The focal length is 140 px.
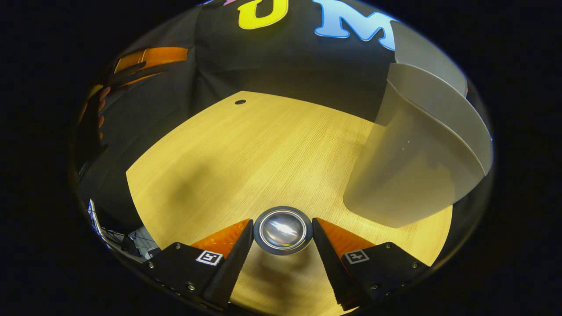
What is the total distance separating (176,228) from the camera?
208 mm

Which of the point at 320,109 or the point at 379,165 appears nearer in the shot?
the point at 379,165

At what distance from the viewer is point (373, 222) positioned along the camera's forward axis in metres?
0.211

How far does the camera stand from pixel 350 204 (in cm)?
22.3

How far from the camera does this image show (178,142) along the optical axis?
38.5 cm

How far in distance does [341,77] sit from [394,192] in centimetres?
44.1

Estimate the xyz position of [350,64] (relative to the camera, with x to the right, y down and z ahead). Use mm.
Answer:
(222, -361, 304)

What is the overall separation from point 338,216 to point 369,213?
2.36 inches

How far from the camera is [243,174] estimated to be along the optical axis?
30.0 cm

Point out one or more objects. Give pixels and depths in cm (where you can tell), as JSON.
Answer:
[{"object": "pop can", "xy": [283, 230], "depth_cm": 11.9}, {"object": "grey garbage bin", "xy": [412, 166]}, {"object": "pale wooden desktop", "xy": [246, 149], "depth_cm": 34.8}]

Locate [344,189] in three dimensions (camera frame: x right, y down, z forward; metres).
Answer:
(0.130, 0.065, 0.266)

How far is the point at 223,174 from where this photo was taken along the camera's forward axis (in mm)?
301

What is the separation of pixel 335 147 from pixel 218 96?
0.623m

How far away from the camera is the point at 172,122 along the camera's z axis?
691 mm

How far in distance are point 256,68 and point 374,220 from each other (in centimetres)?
70.7

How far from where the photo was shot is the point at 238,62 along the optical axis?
17.11 inches

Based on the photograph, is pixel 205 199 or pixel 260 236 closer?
pixel 260 236

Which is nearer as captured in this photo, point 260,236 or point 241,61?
point 260,236
